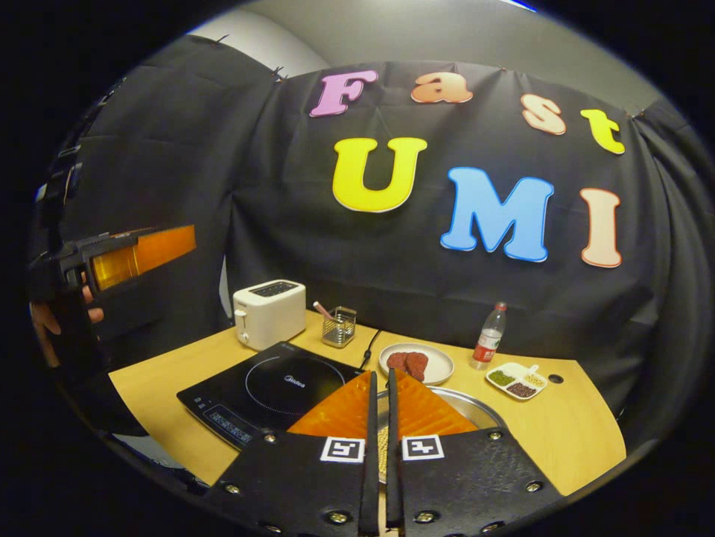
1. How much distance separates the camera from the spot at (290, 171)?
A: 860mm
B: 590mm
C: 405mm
A: 860mm
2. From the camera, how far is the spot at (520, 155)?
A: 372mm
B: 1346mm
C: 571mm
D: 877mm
C: 571mm
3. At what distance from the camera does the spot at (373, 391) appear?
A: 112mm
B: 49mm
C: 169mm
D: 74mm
A: 112mm
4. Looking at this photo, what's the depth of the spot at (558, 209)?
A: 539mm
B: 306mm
A: 539mm
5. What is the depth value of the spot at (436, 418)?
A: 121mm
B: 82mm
B: 82mm
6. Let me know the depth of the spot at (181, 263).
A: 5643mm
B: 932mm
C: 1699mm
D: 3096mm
B: 932mm
